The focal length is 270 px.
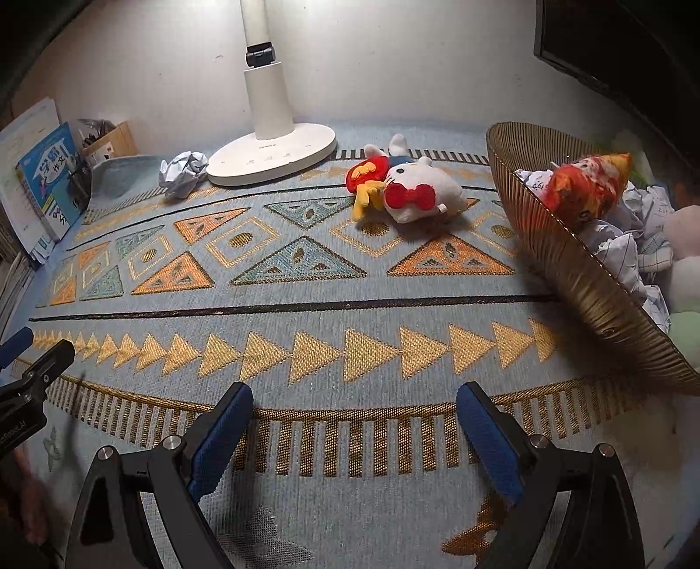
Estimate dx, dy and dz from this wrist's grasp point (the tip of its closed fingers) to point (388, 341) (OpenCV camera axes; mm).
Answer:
(16, -21, 3)

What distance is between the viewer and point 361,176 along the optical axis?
0.583 ft

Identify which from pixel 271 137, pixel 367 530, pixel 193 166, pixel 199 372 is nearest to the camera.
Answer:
pixel 367 530

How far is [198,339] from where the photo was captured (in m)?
0.14

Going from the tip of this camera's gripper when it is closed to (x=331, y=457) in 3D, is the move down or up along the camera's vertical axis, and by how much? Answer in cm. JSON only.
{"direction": "down", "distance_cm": 2.5}

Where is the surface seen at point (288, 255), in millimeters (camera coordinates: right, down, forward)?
(-42, -36, 170)

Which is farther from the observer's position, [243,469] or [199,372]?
[199,372]

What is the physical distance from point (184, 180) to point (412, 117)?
1.013 ft

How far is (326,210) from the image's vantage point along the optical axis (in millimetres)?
197

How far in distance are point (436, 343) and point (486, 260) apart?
74 millimetres

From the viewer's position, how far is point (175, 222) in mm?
211

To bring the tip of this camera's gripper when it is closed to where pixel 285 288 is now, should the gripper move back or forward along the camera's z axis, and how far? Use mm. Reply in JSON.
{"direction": "forward", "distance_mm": 25}

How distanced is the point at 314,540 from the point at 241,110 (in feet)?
1.51

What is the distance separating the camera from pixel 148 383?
12.1cm

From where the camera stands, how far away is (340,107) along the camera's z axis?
29.6 centimetres

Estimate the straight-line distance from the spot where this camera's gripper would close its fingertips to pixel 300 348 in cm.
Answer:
3.2

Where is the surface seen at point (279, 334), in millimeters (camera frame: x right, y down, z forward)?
(-38, 13, 137)

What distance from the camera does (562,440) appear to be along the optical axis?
0.09m

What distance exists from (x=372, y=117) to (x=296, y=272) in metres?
0.30

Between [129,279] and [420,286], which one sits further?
[129,279]

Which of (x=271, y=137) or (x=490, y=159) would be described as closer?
(x=490, y=159)

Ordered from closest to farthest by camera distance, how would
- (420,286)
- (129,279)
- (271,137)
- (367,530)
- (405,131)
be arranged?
(367,530), (420,286), (129,279), (271,137), (405,131)

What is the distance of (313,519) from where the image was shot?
8.6 centimetres

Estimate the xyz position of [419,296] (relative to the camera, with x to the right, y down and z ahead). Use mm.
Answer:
(37, -8, 147)

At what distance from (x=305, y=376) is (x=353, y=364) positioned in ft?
0.08

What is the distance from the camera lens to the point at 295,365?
0.13 m

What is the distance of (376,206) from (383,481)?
0.16 meters
